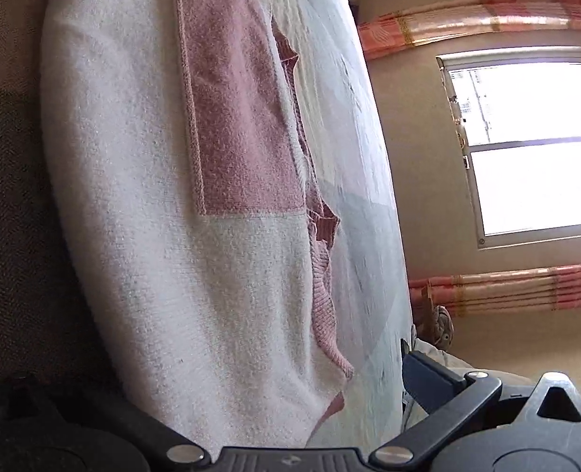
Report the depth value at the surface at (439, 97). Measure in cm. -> 218.9 centimeters
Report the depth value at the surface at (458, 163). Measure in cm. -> 216.6 centimeters
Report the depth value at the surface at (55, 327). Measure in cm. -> 9.6 centimeters
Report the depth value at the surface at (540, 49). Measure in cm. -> 189.9 centimeters
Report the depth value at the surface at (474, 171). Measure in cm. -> 215.9 centimeters
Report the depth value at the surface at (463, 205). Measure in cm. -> 215.7 centimeters
